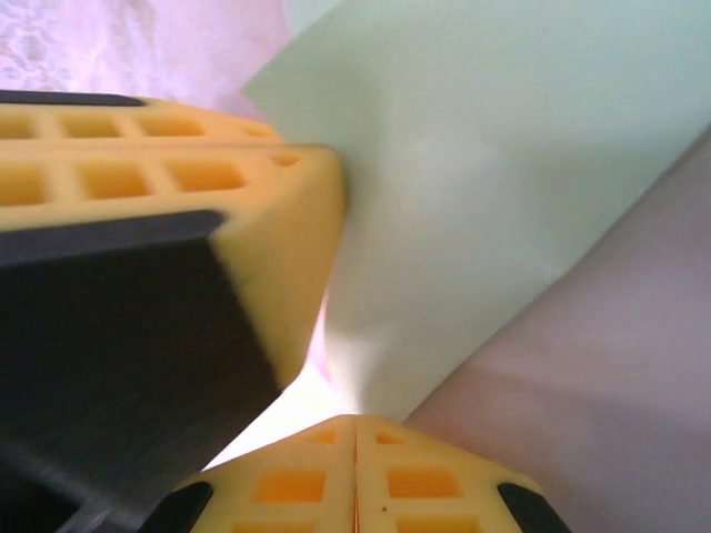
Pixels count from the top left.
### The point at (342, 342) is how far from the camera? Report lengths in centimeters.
The camera is 10.5 cm from the point at (342, 342).

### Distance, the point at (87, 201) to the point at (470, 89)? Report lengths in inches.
Around 2.2 in.

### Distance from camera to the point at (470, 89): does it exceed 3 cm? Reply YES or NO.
YES

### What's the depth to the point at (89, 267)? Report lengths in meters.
Maybe 0.046 m.

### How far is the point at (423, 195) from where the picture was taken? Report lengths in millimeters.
Close to 76 mm.

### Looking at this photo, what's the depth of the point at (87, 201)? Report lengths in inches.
Somewhere near 2.1 in.

